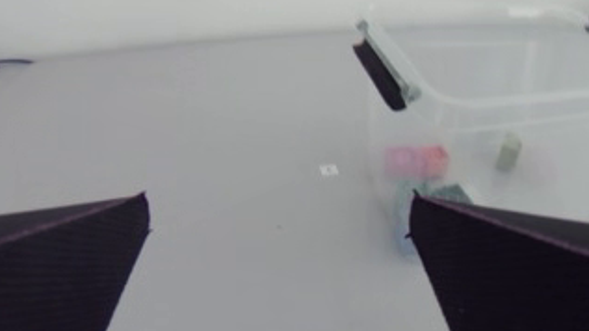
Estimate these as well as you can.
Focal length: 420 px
- As seen in the photo, which lies farther from the camera: the spot at pixel (143,38) or the spot at pixel (504,43)? Tell me briefly.
- The spot at pixel (143,38).
- Roughly how far is the spot at pixel (184,158) from the spot at pixel (565,289) in the actual scene (mm)? Answer in a sentence.
- My estimate is 450 mm.
- which of the spot at pixel (184,158) and the spot at pixel (54,218) does the camera see from farther away
Answer in a sentence.
- The spot at pixel (184,158) is farther.
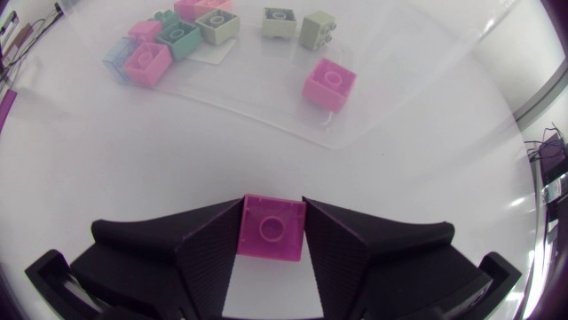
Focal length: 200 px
- As seen in the photo, which lies farther from the camera: the spot at pixel (248,309) or the spot at pixel (441,93)? Tell me briefly.
- The spot at pixel (441,93).
- Roughly how far is the spot at pixel (151,148) from the spot at pixel (119,207) in the actual scene (mm)? Answer in a sentence.
- My estimate is 50 mm.
